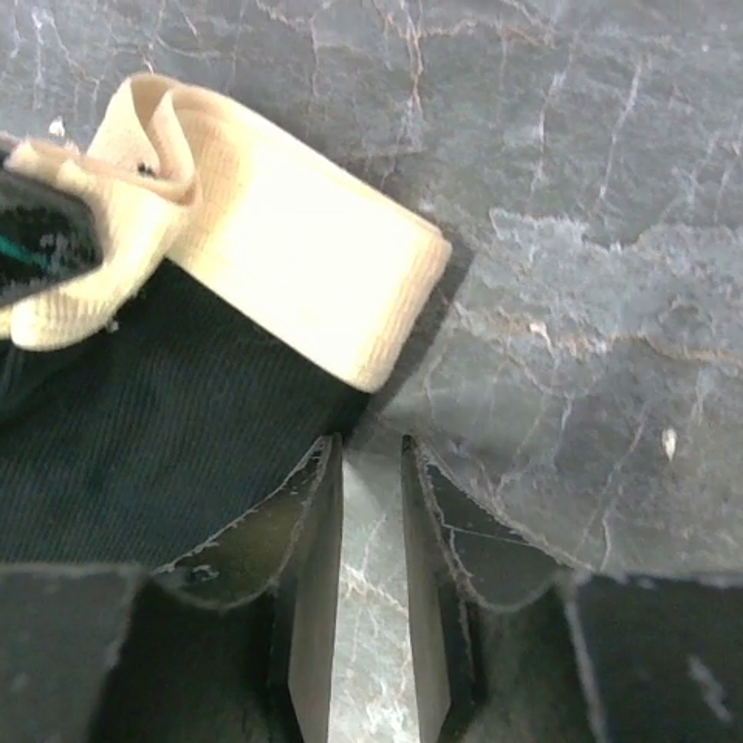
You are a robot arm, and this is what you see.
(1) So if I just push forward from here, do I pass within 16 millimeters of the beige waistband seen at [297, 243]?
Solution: No.
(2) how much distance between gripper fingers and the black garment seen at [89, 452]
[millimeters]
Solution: Estimated at 75 millimeters.
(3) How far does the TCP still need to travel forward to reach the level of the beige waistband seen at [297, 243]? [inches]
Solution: The beige waistband seen at [297, 243] is 1.2 inches ahead.
